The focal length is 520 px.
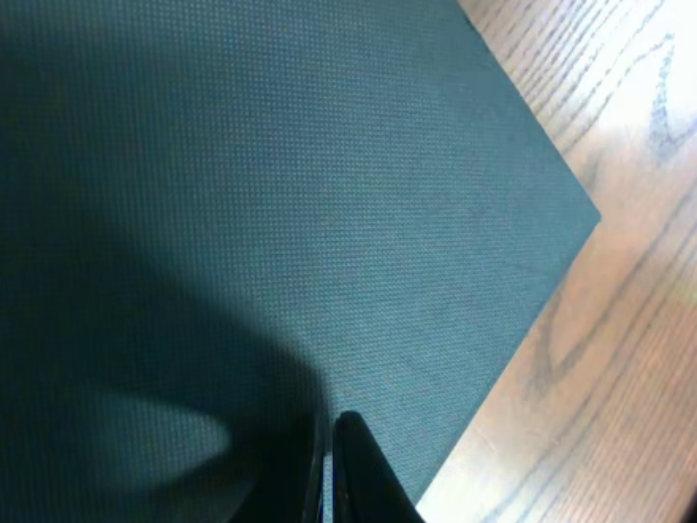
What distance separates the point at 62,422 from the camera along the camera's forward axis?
84 mm

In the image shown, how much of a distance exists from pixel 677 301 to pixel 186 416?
0.953ft

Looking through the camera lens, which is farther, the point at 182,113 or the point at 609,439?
the point at 609,439

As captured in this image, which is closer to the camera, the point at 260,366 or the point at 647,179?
the point at 260,366

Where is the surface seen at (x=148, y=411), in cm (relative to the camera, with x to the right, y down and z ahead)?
(-3.6, 2.7, 9.0)

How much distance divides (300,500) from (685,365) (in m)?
0.308

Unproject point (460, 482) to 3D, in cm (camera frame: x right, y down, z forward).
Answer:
(4.9, 9.8, 23.0)

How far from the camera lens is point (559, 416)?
25.6cm

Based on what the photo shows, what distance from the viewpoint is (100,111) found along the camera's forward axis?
0.287 feet

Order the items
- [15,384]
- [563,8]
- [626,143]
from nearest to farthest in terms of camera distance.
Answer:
[15,384], [563,8], [626,143]

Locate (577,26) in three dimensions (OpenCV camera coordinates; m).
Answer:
(0.106, -0.109, 0.241)

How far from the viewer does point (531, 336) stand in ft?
0.795

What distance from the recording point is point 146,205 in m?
0.090

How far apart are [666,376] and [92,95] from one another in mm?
315

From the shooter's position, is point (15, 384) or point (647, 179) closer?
point (15, 384)

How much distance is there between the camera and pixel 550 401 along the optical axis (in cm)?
25.1

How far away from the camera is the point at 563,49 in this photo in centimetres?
23.8

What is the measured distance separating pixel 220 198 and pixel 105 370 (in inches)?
1.46

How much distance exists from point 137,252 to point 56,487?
4.2 cm

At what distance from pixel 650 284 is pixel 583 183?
7.5 centimetres

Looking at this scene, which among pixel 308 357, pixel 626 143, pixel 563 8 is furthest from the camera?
pixel 626 143

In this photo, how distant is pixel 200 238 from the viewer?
95 millimetres

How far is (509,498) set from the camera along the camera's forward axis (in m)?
0.244
